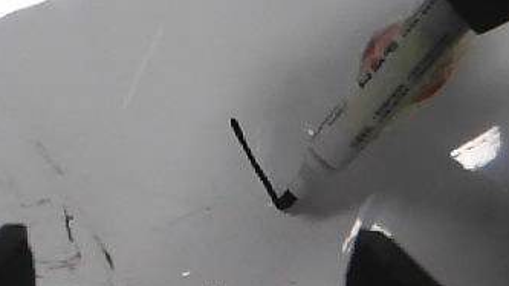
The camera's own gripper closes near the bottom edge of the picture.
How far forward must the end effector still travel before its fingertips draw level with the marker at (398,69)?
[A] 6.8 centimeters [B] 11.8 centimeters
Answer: [B] 11.8 centimeters
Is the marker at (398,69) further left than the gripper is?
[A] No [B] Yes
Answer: [A] No
